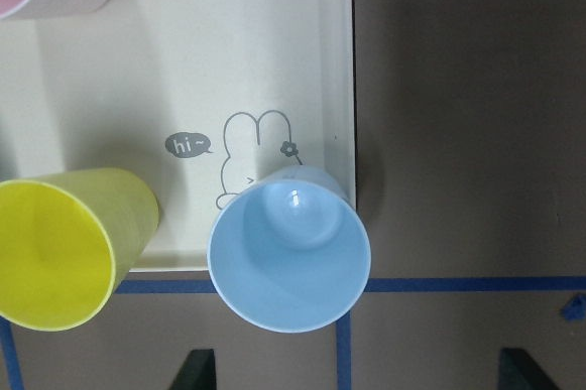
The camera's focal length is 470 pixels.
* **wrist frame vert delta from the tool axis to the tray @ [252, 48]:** Up 12.7 centimetres
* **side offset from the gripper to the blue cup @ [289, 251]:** Left 3.6 centimetres
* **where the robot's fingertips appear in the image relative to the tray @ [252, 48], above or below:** Below
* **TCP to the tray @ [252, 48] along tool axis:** 12.9 centimetres
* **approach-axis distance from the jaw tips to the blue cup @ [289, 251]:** 13.4 centimetres
